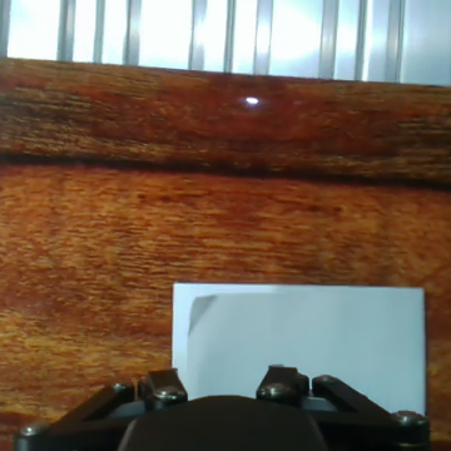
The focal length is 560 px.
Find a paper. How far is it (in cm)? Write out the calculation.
Location: (343, 332)
Endpoints: (173, 345), (425, 351)
Apparent size = √((425 - 173)² + (351 - 345)²) = 252 px
Physical size ≈ 15.1 cm
Distance = focal length × physical size / apparent size = 560 × 15.1 / 252 = 33.6 cm
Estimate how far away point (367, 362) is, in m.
0.34
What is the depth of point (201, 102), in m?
0.34
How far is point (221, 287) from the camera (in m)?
0.34
